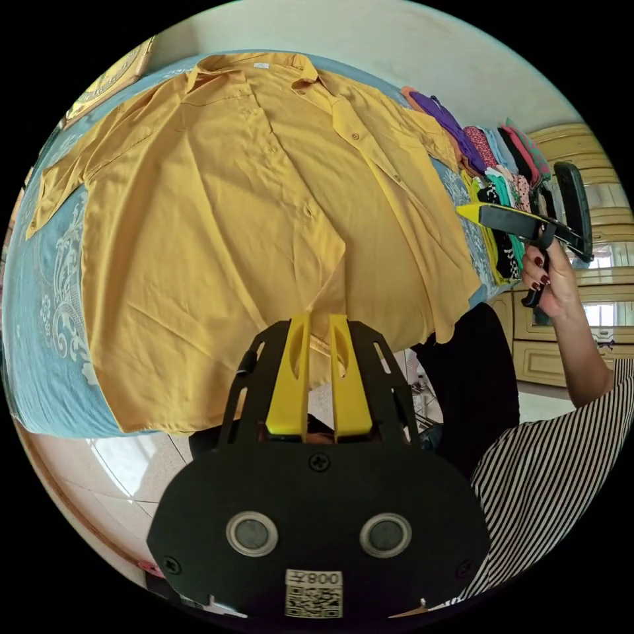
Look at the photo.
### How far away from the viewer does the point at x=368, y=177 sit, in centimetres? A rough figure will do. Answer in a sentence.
It's 23 centimetres away.

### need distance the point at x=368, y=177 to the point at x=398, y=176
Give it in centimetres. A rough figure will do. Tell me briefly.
Best guess: 7 centimetres.

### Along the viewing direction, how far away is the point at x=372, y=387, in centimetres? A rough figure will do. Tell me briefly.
Roughly 8 centimetres.

